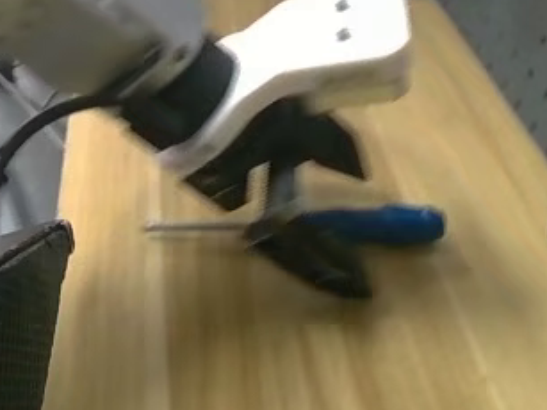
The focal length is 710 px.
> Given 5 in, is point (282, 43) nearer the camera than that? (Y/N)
N
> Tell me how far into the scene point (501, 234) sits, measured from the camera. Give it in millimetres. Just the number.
374
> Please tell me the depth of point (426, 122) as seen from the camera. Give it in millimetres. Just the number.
446
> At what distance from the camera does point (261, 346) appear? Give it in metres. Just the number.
0.307
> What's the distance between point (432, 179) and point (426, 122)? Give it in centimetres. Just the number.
5.6
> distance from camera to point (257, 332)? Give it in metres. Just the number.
0.313
